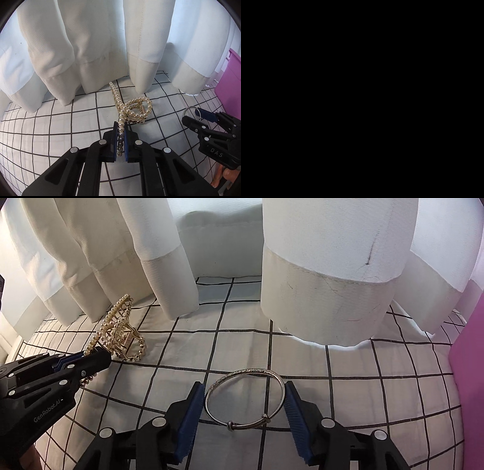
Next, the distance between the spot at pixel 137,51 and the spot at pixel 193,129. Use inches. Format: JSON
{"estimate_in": 5.9}
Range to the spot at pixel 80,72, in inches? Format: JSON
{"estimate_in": 5.2}
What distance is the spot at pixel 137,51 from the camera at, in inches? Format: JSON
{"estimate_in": 4.8}
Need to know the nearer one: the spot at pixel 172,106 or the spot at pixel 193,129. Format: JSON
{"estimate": "spot at pixel 193,129"}
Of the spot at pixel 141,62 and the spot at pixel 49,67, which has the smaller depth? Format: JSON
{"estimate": "spot at pixel 49,67"}
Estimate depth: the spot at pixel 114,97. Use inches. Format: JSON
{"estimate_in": 6.2}
